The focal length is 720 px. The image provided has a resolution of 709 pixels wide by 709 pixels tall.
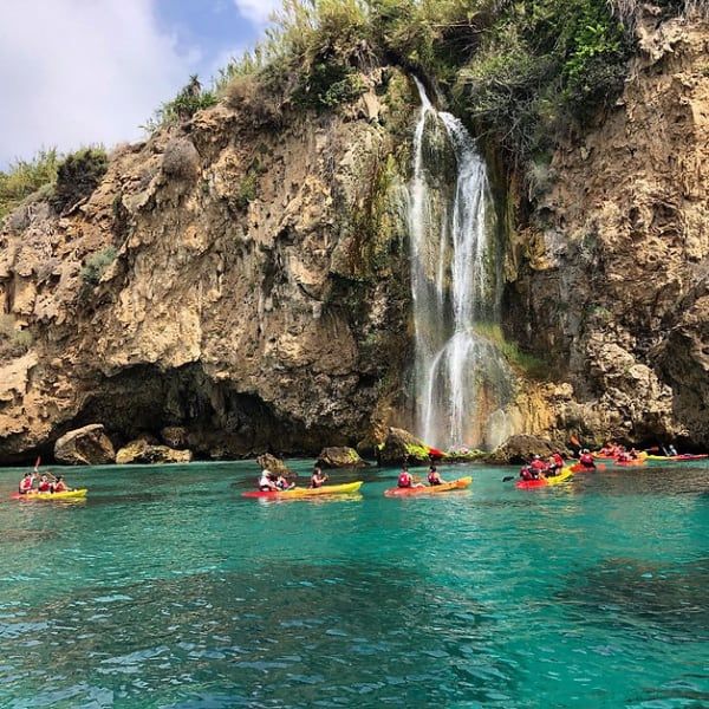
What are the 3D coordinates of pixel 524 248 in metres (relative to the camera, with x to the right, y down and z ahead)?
(7.44, -4.64, 31.59)

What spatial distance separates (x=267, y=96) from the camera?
37594 millimetres

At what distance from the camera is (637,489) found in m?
19.2

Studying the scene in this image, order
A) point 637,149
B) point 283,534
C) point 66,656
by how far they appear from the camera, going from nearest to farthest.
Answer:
point 66,656 < point 283,534 < point 637,149

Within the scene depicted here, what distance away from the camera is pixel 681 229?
27.7m

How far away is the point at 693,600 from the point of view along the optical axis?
29.8ft

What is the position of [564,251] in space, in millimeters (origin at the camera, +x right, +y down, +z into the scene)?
(8840, -4358, 30344)

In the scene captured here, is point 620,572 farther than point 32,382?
No

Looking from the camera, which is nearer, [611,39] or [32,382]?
[611,39]

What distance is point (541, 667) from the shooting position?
7.37 meters

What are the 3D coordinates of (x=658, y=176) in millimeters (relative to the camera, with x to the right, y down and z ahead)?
(11939, -6978, 28250)

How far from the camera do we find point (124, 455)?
3788cm

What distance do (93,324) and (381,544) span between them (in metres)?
29.7

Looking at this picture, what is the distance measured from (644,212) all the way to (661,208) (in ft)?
2.20

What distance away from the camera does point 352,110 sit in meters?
34.7

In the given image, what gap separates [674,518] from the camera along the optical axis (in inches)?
586

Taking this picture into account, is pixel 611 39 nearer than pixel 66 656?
No

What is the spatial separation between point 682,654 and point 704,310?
20.7 m

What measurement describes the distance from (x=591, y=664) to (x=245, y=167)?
34314 mm

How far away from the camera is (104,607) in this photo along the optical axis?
9977mm

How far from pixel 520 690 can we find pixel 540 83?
3051 centimetres

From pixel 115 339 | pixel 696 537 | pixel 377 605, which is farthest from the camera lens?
pixel 115 339

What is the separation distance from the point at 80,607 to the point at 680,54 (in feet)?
94.7
